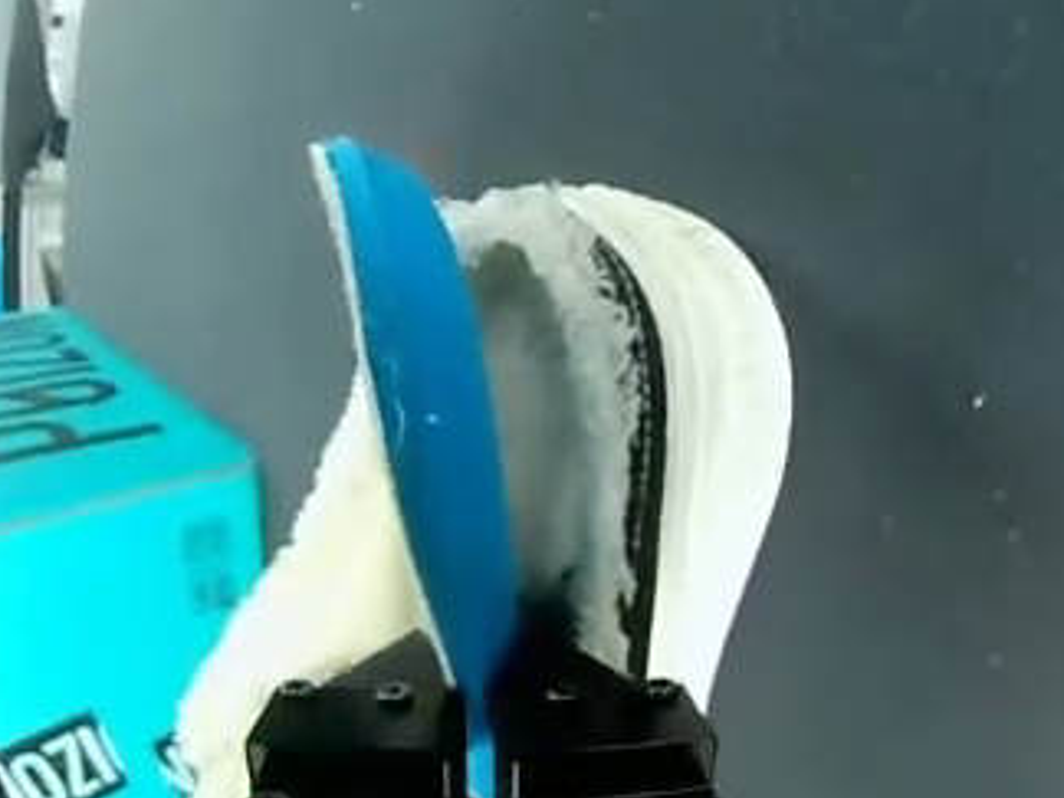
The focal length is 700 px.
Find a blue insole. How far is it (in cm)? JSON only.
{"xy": [402, 392], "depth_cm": 9.6}
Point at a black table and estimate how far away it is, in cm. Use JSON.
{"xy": [980, 64], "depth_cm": 9.4}
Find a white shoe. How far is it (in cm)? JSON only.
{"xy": [671, 412], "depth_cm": 11.7}
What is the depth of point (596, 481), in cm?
11.8
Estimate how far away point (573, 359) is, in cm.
12.0
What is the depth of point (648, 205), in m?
0.145
